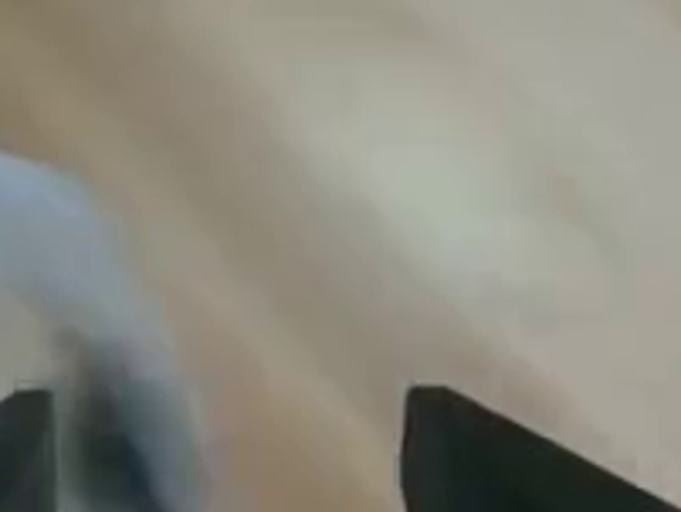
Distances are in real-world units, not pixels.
Now find how far the spot at x=201, y=439 is from the spot at x=364, y=232. No need to be exact.

7 centimeters.

Work out how far the spot at x=364, y=232 is from the camera's viewpoint. No need to be exact.

29 centimeters.

Could you estimate how far the spot at x=662, y=123 is from the camera? No need to be exact.

30 centimeters.

please estimate depth for the spot at x=201, y=439
No need to be exact.

28 centimeters.

What's the z-distance of the spot at x=293, y=28 from the camera? No need to be exact.

30 centimeters.

How far is the spot at x=113, y=330 from where the picture was taken? No need to be exact.

28 centimeters.

